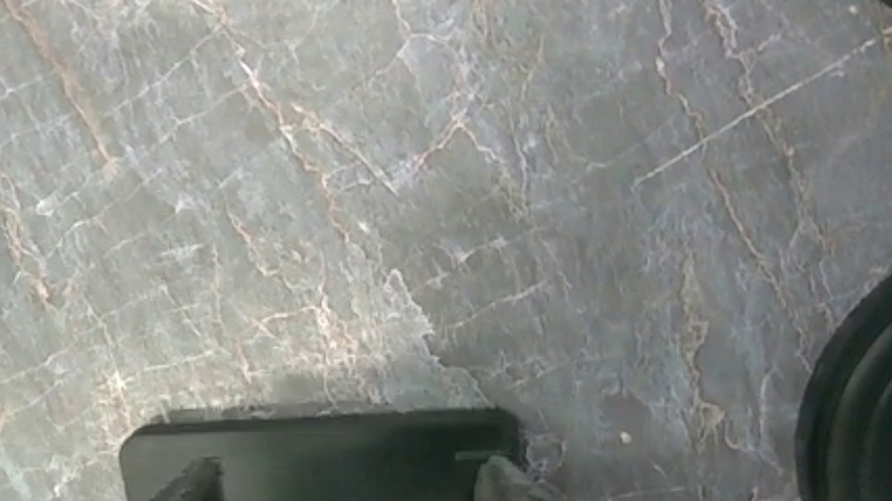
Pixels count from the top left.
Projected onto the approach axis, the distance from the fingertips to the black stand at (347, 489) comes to 50 millimeters.
